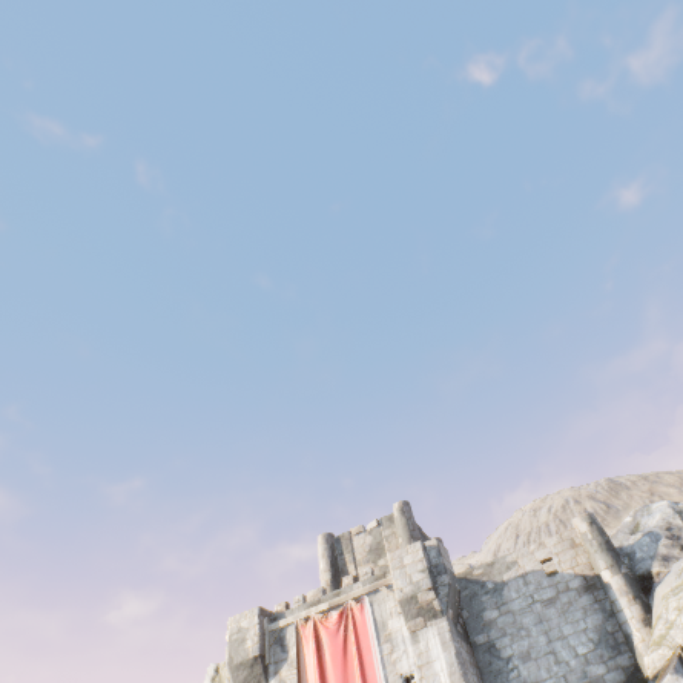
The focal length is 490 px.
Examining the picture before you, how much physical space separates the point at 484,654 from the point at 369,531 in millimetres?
9627

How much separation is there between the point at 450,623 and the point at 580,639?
5056 mm

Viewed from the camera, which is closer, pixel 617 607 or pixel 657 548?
pixel 617 607

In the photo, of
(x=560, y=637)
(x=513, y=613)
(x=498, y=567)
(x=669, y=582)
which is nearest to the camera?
(x=669, y=582)

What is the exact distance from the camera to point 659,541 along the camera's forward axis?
58.6ft

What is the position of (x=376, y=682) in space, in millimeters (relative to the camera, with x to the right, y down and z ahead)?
(1308, 12234, 16175)

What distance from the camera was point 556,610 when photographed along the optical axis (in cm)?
1745

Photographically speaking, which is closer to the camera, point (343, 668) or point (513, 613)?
point (343, 668)

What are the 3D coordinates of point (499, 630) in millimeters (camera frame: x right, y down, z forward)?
(6397, 11727, 17952)

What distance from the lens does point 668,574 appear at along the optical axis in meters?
16.0

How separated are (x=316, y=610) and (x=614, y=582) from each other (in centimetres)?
1169

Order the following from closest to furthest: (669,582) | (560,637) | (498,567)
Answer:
(669,582), (560,637), (498,567)

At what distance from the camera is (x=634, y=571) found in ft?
57.7

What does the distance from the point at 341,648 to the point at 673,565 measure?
12.8 metres

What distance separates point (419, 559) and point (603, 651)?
7419 mm

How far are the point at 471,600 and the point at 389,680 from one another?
5046mm

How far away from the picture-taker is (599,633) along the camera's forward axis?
16.3 m

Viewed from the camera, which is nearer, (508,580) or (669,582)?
(669,582)

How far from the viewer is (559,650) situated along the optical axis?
54.2 feet

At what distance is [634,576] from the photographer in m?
17.4

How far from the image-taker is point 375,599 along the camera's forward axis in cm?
1829

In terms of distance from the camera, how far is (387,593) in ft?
59.5

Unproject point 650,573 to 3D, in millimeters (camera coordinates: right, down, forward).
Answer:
(11878, 9008, 16729)
